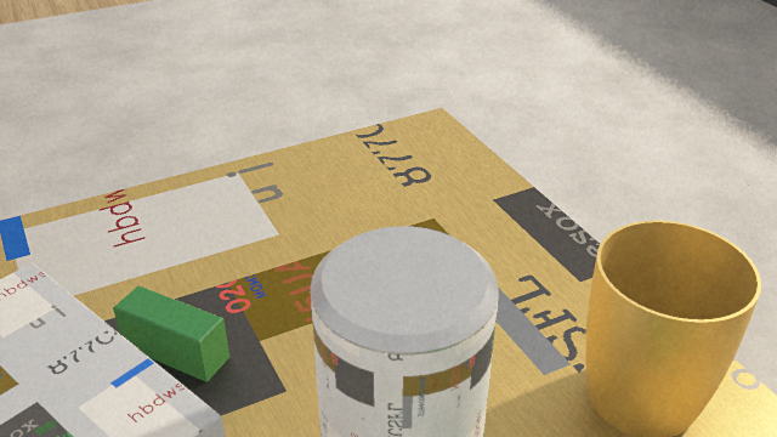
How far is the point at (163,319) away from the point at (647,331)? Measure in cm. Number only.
22.7
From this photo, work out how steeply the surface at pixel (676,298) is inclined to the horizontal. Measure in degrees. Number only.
85
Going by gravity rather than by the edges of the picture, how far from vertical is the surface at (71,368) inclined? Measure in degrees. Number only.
90
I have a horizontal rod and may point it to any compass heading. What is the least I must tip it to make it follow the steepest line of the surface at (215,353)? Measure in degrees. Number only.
90
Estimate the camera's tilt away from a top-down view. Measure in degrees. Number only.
54
